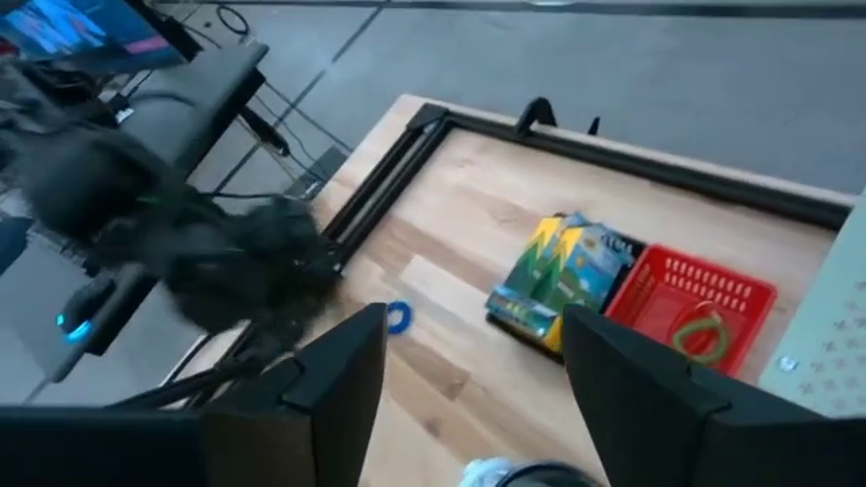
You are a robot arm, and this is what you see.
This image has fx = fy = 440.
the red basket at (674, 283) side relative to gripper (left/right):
Right.
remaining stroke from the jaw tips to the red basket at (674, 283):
31.9cm.
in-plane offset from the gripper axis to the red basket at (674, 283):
24.1cm right and 14.2cm down.
